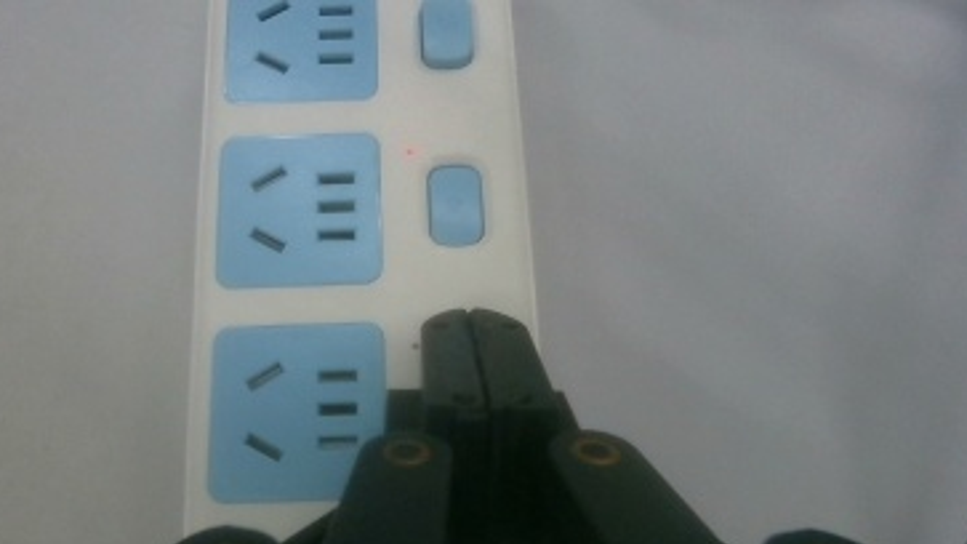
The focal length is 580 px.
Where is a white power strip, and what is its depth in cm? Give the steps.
Location: (366, 198)
Endpoints: (198, 263), (530, 273)
Size in the image = √((530 - 198)² + (273 - 263)²) = 332 px
Real size ≈ 6.9 cm
Depth = focal length · real size / size in the image = 580 · 6.9 / 332 = 12.1 cm
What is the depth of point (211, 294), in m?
0.118
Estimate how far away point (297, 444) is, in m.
0.112
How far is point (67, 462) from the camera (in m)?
0.139
